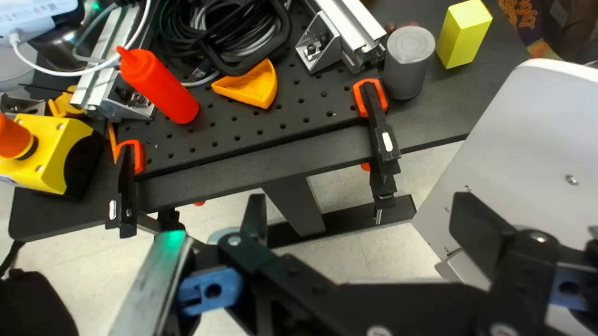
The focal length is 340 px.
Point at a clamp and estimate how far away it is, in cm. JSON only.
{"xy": [368, 92], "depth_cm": 34.8}
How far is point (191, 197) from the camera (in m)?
0.371
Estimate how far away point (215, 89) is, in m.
0.384
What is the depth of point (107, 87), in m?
0.377
